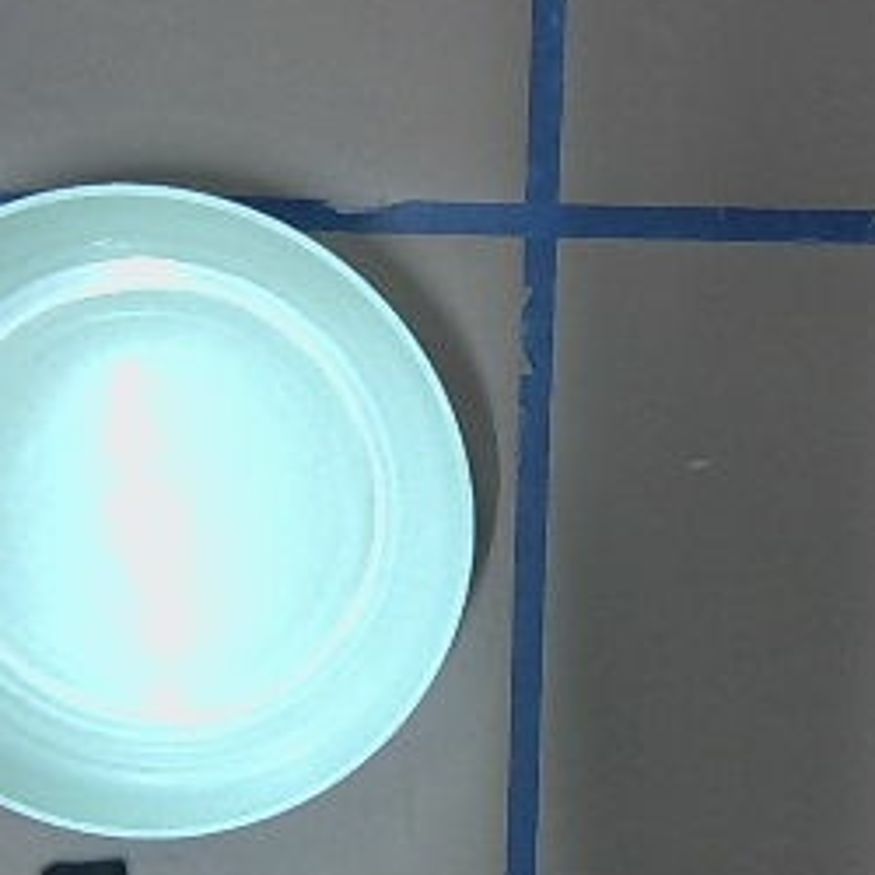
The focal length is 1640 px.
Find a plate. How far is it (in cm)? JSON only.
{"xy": [138, 516], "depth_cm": 49.9}
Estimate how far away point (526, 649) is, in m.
0.52
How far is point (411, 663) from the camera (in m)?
0.50
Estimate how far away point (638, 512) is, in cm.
50.5
